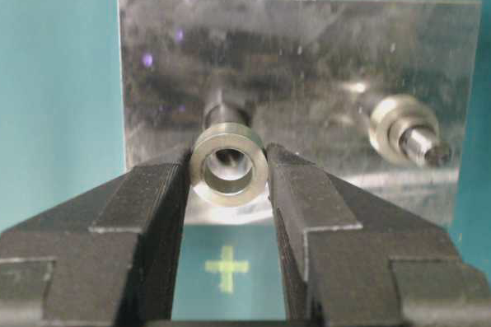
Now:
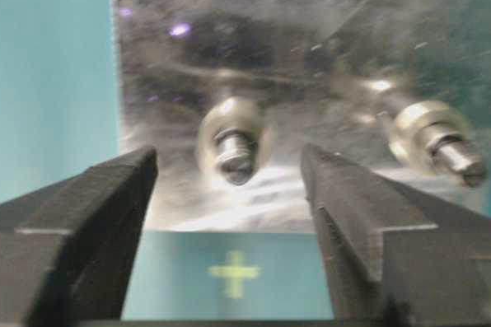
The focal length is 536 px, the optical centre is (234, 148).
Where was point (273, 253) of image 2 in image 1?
[265, 245]
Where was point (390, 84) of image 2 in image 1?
[367, 85]
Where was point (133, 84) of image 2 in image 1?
[137, 86]
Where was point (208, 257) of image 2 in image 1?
[205, 250]
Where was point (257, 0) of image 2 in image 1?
[247, 8]
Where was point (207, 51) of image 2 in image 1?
[202, 55]
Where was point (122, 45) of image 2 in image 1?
[126, 51]
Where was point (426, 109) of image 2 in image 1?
[396, 103]
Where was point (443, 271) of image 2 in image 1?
on the gripper
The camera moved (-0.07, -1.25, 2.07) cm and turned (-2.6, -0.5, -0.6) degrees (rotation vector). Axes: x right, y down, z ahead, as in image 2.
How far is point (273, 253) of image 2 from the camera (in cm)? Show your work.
Match in image 1: (265, 245)
Lens distortion: small
With the camera's turn undone = (265, 245) rotated by (2.6, 0.5, 0.6) degrees = (269, 220)
Disparity in y = 220 − 253 = -33 px
Pixels from centre = 220 − 148 = 72 px
Depth = (focal length × move down − pixels from centre × move ahead) ÷ disparity = (536 × (-1.25) − 72 × 2.07) ÷ (-33) = (-670 − 149.04) ÷ (-33) = -819.04 ÷ (-33) = 24.8 cm
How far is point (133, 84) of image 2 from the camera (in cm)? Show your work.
Match in image 1: (137, 86)
Lens distortion: small
With the camera's turn undone = (137, 86) rotated by (2.6, 0.5, 0.6) degrees = (142, 60)
Disparity in y = 60 − 84 = -24 px
Pixels from centre = 60 − 148 = -88 px
Depth = (focal length × move down − pixels from centre × move ahead) ÷ disparity = (536 × (-1.25) − (-88) × 2.07) ÷ (-24) = (-670 − (-182.16)) ÷ (-24) = -487.84 ÷ (-24) = 20.3 cm
